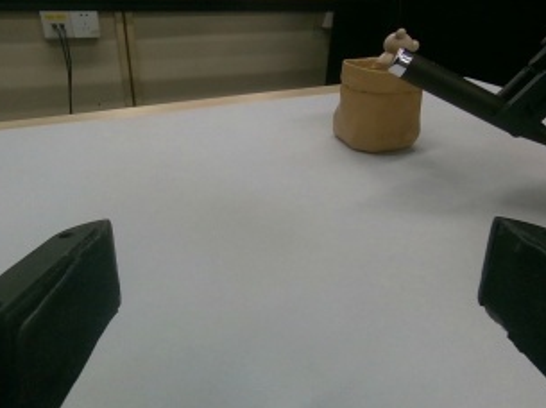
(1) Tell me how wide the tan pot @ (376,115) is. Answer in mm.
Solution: 73
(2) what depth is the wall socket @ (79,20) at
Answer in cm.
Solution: 125.0
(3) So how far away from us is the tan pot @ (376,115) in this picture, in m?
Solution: 0.354
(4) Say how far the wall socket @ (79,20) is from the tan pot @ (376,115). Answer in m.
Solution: 1.248
